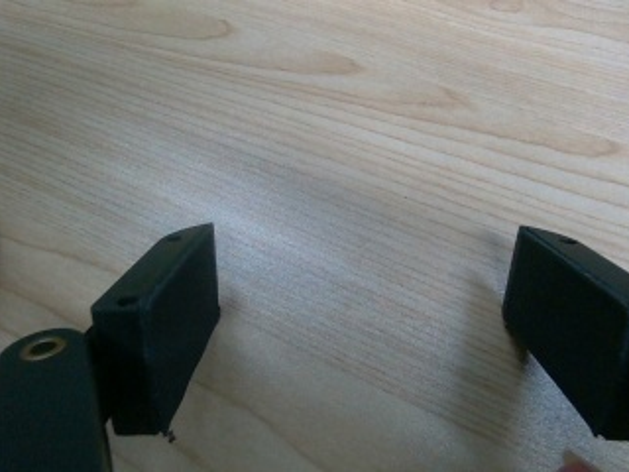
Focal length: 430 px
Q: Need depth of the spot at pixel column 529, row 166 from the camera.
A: 12.5 centimetres
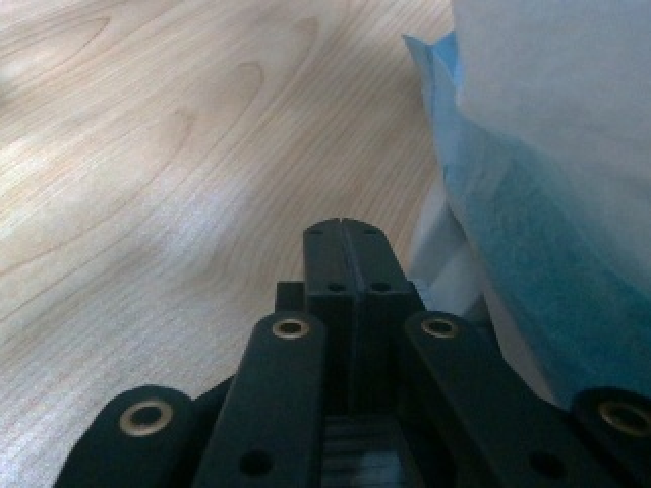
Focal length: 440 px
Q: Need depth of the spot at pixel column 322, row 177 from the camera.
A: 15.2 centimetres
